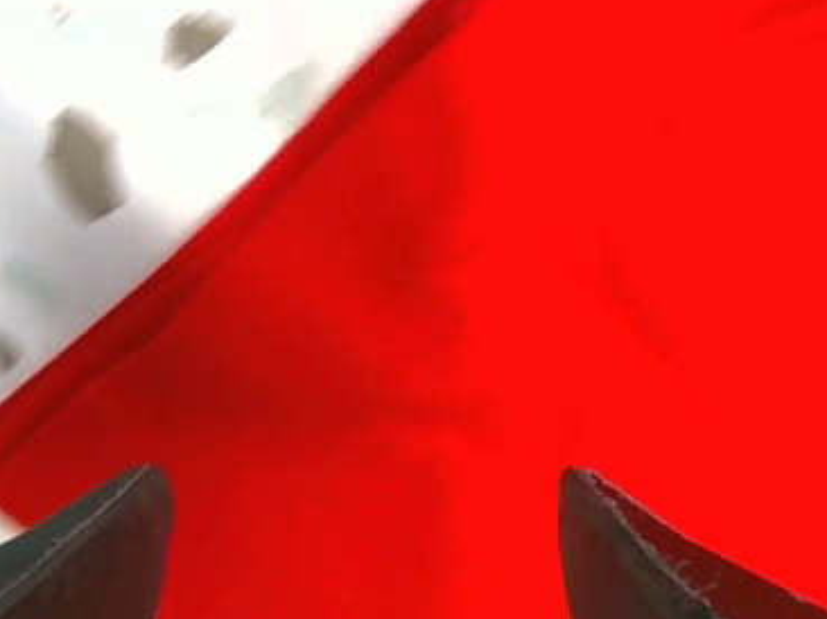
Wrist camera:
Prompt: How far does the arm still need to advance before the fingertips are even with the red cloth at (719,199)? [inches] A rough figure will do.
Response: 4 inches.

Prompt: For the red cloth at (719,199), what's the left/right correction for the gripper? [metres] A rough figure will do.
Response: Right: 0.09 metres.

